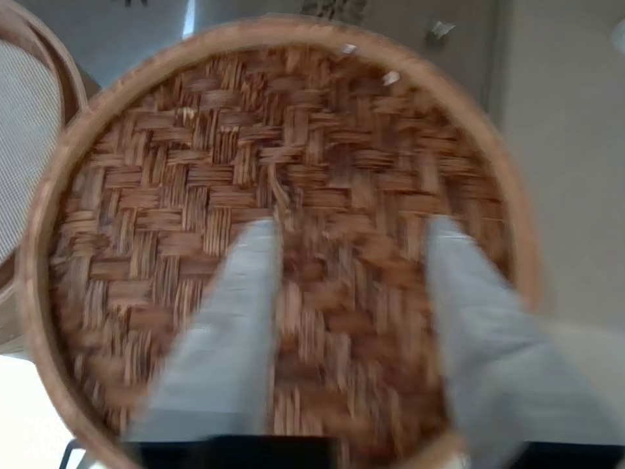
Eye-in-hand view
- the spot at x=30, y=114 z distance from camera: 31.8cm
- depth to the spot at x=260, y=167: 25.3cm
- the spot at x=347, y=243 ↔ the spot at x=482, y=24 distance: 47.8cm
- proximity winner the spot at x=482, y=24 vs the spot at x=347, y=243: The spot at x=347, y=243
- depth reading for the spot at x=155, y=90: 26.9cm
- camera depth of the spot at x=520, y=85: 53.4cm
